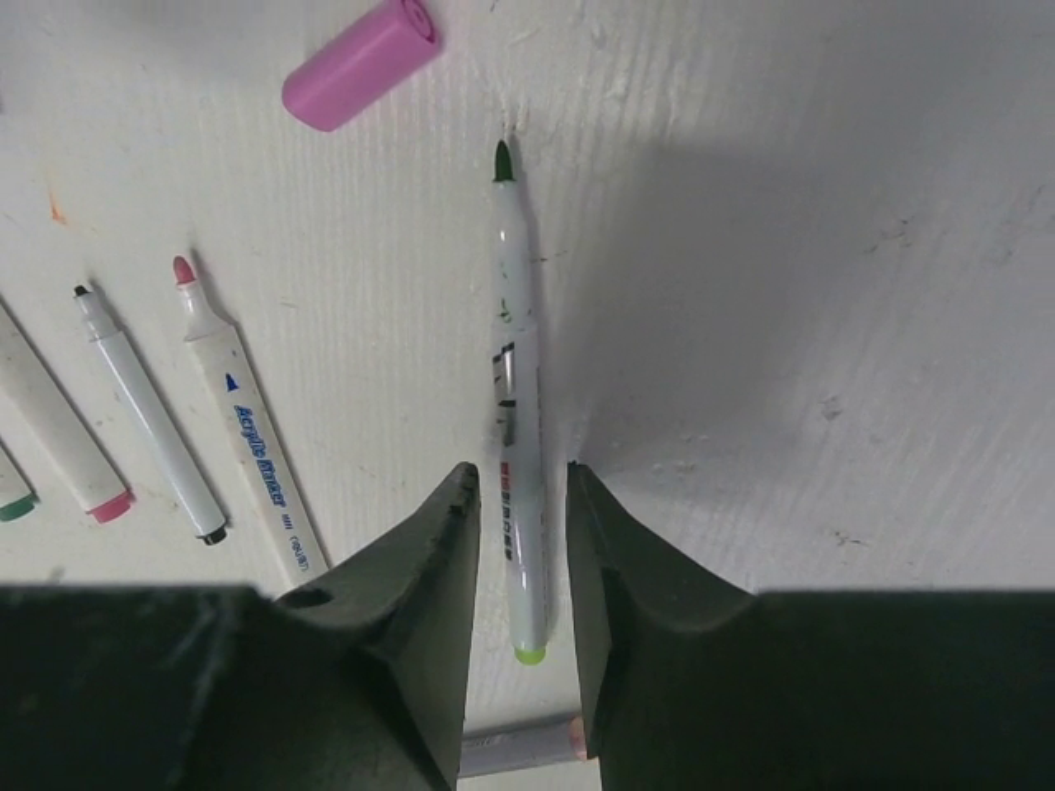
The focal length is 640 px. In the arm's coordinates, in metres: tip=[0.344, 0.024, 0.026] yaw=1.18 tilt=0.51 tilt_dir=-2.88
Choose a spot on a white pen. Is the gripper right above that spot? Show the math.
White pen: pixel (107, 338)
Where the gripper would land: (523, 476)
Error right in the picture ≈ -0.123 m
Error up in the picture ≈ 0.017 m
Picture right, in the arm's axes = (cos(yaw), sin(yaw)) = (cos(1.18), sin(1.18)) = (0.381, 0.925)
Picture up, in the arm's axes = (-sin(yaw), cos(yaw)) = (-0.925, 0.381)
Move = error right * picture right + error up * picture up = -0.123 * (0.381, 0.925) + 0.017 * (-0.925, 0.381) = (-0.063, -0.107) m
Target = tip + move = (0.344, 0.024) + (-0.063, -0.107) = (0.281, -0.083) m
Length of the move = sqrt((-0.063)^2 + (-0.107)^2) = 0.124 m
Lined up (within 0.02 m)? 0.124 >= 0.02, so no
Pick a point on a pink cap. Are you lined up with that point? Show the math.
Pink cap: pixel (393, 40)
Where the gripper would land: (523, 476)
Error right in the picture ≈ -0.023 m
Error up in the picture ≈ 0.089 m
Picture right, in the arm's axes = (cos(yaw), sin(yaw)) = (cos(1.18), sin(1.18)) = (0.381, 0.925)
Picture up, in the arm's axes = (-sin(yaw), cos(yaw)) = (-0.925, 0.381)
Move = error right * picture right + error up * picture up = -0.023 * (0.381, 0.925) + 0.089 * (-0.925, 0.381) = (-0.091, 0.013) m
Target = tip + move = (0.344, 0.024) + (-0.091, 0.013) = (0.253, 0.037) m
Length of the move = sqrt((-0.091)^2 + 0.013^2) = 0.092 m
Lined up (within 0.02 m)? 0.092 >= 0.02, so no
